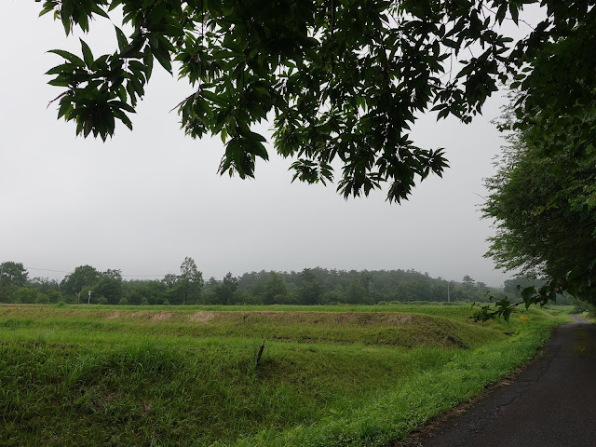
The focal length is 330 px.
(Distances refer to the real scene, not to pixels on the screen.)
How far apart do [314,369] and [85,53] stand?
9.88 m

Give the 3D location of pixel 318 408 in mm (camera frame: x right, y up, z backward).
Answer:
(494, -4356, -7805)

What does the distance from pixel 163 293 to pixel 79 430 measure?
181 feet

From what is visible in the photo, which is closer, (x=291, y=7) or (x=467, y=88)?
(x=291, y=7)

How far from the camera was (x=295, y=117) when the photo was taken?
3.26 meters

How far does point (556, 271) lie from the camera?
16297 millimetres

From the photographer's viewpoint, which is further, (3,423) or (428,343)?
(428,343)

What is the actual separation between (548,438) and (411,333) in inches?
484

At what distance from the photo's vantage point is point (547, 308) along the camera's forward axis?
231 ft

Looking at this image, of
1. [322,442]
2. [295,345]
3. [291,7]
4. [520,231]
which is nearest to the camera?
[291,7]

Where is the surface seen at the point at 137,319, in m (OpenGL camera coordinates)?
(-11.43, -6.86, -23.56)

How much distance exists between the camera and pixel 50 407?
217 inches

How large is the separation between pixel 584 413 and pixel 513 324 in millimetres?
24819

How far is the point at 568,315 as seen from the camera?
61.6 m

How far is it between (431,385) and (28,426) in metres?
7.92

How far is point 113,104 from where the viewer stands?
58.5 inches

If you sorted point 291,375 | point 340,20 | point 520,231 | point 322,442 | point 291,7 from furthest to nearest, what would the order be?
point 520,231 > point 291,375 > point 322,442 > point 340,20 > point 291,7

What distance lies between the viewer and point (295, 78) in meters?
2.97

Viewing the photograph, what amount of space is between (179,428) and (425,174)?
6.00m

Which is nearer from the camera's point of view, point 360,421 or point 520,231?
point 360,421

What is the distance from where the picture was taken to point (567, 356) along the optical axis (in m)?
12.1

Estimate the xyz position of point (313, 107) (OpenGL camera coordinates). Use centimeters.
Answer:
(15, 116, -332)

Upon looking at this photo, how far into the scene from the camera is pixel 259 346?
32.7 ft
